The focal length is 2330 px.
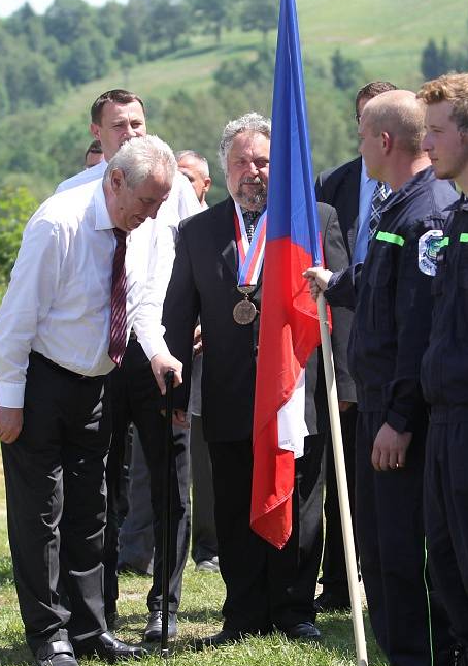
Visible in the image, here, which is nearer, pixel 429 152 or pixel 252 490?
pixel 429 152

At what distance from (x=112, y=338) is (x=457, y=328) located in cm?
298

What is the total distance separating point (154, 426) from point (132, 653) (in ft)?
3.92

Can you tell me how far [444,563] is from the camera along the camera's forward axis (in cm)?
789

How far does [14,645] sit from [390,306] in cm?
392

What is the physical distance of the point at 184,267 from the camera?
11.3 m

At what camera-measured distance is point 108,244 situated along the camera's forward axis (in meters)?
10.4

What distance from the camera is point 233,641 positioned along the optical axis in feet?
36.0

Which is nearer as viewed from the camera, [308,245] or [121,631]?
[308,245]

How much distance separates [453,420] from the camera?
25.1ft

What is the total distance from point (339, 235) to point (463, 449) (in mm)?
3913

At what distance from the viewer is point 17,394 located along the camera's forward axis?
1022 centimetres

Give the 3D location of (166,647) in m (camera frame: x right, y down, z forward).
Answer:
(-0.31, 1.43, 10.58)

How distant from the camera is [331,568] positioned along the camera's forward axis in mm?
12537

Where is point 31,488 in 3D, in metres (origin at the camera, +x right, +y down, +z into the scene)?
(-0.91, 0.70, 10.48)

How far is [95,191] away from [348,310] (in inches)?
66.9

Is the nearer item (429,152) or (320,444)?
(429,152)

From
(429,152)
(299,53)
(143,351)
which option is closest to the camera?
(429,152)

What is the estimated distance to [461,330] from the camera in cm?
760

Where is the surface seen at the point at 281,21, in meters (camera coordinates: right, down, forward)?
(0.19, -1.25, 9.35)

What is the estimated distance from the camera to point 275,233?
9.58 meters

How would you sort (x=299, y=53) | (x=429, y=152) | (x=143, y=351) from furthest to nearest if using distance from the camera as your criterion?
1. (x=143, y=351)
2. (x=299, y=53)
3. (x=429, y=152)

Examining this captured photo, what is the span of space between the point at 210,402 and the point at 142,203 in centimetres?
143
